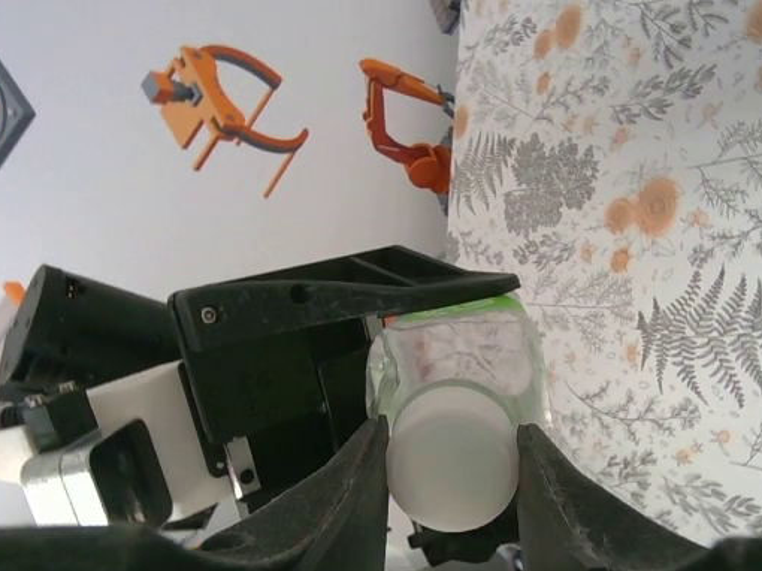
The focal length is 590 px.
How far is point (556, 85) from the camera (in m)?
0.579
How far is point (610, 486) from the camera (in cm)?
52.8
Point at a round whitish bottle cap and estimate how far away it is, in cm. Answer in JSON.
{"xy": [451, 452], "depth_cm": 13.6}
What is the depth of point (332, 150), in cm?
76.6
